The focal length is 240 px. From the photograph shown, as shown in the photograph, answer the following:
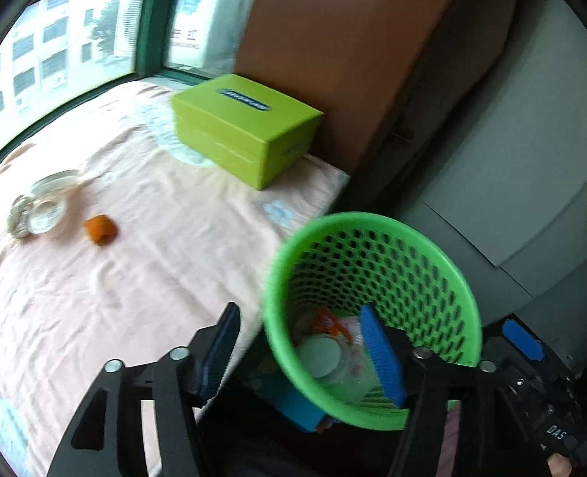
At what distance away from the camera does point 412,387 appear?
0.194 feet

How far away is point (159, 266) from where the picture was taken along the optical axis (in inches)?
9.08

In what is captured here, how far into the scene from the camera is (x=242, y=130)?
0.27 meters

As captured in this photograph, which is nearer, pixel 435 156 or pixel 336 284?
pixel 336 284

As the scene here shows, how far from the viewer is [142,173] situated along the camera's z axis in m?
0.30

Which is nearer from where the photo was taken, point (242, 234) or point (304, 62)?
point (242, 234)

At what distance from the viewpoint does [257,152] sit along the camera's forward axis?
284 millimetres

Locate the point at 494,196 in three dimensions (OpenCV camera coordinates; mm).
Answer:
(534, -118, 467)

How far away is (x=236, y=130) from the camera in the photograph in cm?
27.6

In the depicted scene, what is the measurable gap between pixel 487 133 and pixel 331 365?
61.4cm

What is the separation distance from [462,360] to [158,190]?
1.476ft

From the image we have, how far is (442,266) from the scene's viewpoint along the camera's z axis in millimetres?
293

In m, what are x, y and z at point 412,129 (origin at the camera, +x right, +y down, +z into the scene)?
(0.337, -0.313, 0.573)

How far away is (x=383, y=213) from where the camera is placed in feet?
2.65

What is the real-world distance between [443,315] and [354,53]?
0.41 metres

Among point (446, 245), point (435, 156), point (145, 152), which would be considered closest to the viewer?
point (145, 152)

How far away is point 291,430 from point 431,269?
1.172 feet

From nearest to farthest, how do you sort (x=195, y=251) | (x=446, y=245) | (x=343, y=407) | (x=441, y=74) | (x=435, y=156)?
(x=343, y=407)
(x=195, y=251)
(x=441, y=74)
(x=435, y=156)
(x=446, y=245)

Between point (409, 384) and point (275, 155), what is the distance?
30.1cm

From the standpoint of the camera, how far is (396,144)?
2.056ft

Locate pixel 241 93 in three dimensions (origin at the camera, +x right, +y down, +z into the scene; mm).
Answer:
(-84, -233, 327)

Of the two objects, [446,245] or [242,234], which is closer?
[242,234]

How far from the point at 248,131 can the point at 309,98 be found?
159mm
